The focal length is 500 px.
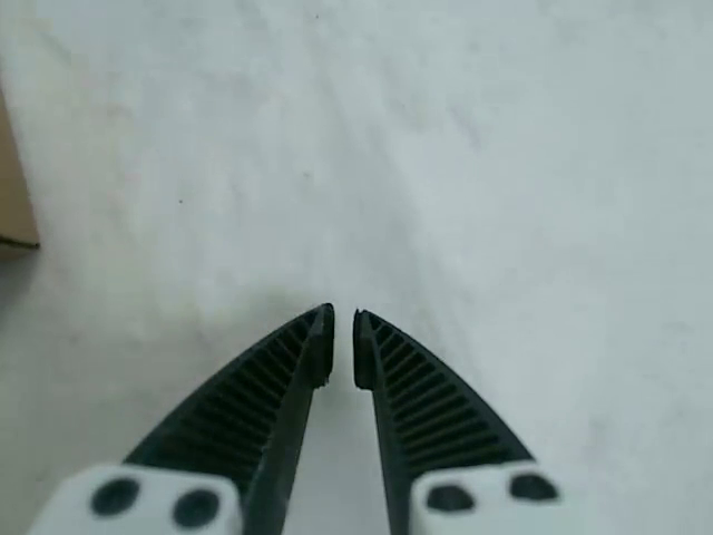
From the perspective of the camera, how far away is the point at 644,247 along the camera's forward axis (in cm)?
16.1

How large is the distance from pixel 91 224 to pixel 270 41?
3.06 inches

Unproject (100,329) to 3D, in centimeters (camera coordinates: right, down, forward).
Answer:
(-7.2, 2.0, 14.7)

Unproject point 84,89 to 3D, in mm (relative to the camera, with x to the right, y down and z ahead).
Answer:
(-80, -51, 154)

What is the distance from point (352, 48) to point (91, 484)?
5.39 inches

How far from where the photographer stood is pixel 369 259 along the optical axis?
0.15 m

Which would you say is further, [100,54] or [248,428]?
[100,54]

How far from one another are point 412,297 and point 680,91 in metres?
0.12

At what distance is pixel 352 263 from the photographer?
0.503 feet

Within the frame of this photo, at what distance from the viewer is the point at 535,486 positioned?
7.9 centimetres

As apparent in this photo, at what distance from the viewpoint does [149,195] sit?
152 mm

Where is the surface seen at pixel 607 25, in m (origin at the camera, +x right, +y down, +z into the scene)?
(0.087, -0.079, 0.171)

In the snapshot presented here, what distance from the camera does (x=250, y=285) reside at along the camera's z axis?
0.15 m

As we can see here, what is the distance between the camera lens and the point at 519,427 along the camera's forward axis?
15.2 centimetres

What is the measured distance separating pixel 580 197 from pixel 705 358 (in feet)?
0.21

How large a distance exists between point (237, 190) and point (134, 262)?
0.04m

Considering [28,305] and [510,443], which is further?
[28,305]

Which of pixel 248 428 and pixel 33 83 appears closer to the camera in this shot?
pixel 248 428

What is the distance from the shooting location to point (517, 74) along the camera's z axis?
0.539 ft

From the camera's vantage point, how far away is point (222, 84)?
156 millimetres

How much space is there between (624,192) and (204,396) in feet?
0.46
